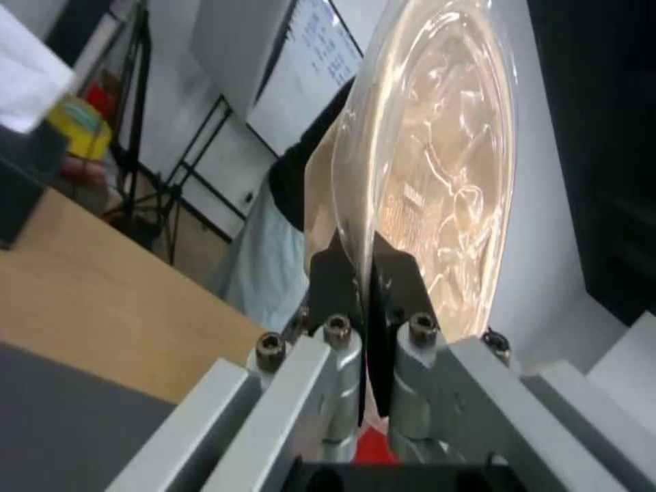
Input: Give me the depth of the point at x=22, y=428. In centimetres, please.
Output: About 32.1 cm
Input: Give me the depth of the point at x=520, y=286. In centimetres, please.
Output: About 441.2 cm
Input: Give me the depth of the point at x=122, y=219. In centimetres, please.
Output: About 192.3 cm
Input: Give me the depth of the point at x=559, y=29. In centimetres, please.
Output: About 300.2 cm
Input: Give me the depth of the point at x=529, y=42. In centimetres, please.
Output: About 324.4 cm
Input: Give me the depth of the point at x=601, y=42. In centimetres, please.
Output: About 300.7 cm
